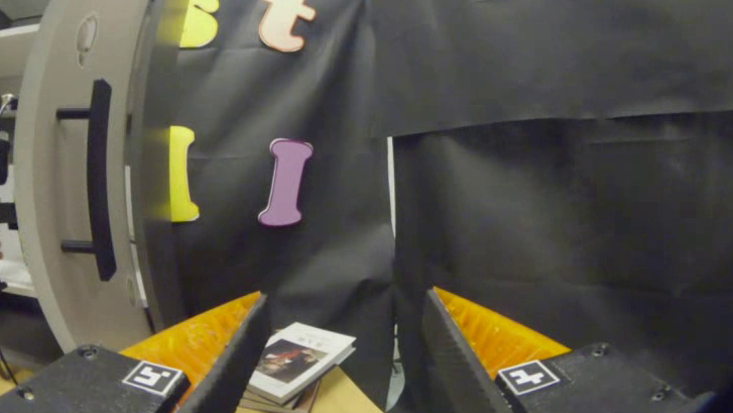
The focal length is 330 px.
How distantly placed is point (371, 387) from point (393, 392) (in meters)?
0.148

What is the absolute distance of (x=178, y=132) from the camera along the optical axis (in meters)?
0.739

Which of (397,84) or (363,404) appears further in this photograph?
(397,84)

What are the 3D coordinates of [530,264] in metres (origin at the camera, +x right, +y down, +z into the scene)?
(0.398, 0.168, 0.696)

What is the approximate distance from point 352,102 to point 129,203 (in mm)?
818

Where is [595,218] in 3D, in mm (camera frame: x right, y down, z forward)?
(493, 48, 563)

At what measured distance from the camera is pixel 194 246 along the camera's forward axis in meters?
0.806

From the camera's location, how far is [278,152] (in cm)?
89.2

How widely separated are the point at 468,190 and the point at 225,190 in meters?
0.654

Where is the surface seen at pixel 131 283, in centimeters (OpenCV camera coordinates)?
(-29.3, 12.3, 31.8)

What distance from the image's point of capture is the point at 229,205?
2.761 ft

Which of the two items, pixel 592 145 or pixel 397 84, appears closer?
pixel 592 145

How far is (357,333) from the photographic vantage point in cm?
110.7

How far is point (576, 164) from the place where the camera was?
57.8 cm

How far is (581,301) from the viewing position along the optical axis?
0.602 meters

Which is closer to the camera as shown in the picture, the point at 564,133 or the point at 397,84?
the point at 564,133

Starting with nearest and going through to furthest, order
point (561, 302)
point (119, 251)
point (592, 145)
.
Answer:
point (119, 251), point (592, 145), point (561, 302)

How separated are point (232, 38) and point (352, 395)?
3.769 feet

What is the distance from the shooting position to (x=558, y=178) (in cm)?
61.9

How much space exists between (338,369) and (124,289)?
0.611 meters

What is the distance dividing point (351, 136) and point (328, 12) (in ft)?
1.673

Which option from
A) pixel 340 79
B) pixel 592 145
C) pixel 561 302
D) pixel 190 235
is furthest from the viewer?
pixel 340 79

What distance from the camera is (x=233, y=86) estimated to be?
80.2 cm
